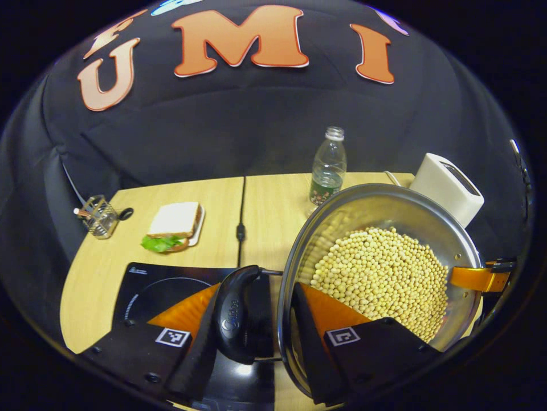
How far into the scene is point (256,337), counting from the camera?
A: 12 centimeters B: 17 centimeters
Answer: B
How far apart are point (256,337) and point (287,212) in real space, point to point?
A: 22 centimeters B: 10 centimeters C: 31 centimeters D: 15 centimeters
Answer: C
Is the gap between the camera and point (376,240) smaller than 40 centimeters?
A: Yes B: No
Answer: A
